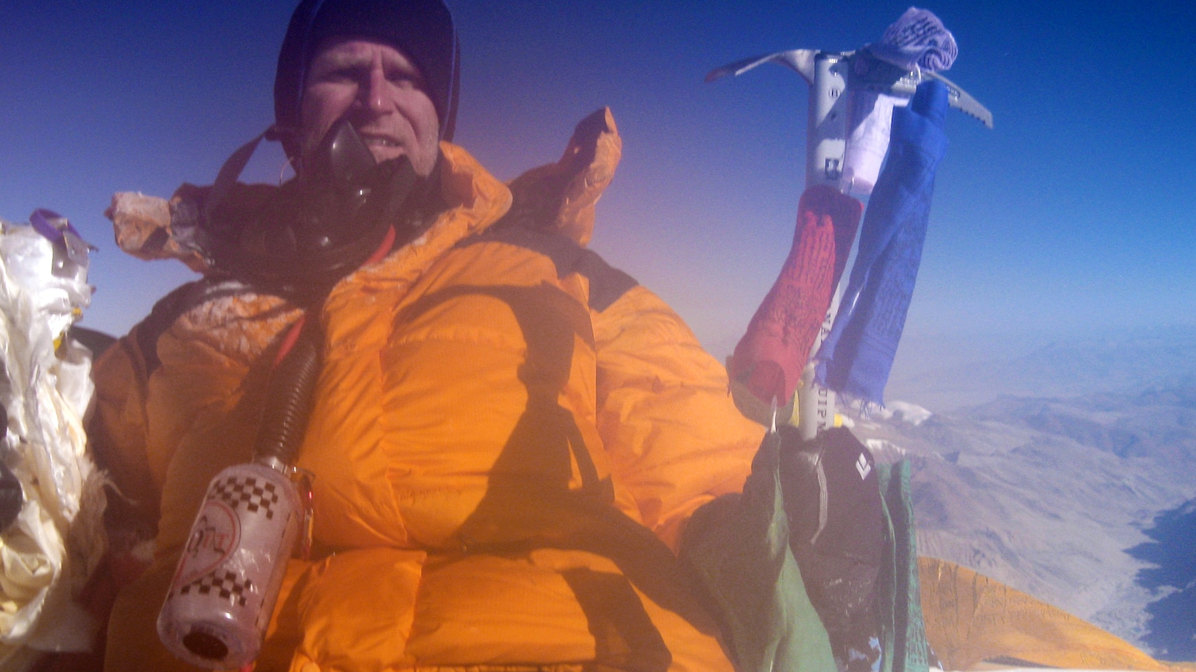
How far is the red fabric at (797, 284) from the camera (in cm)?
91.1
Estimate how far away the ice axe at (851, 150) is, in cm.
100.3
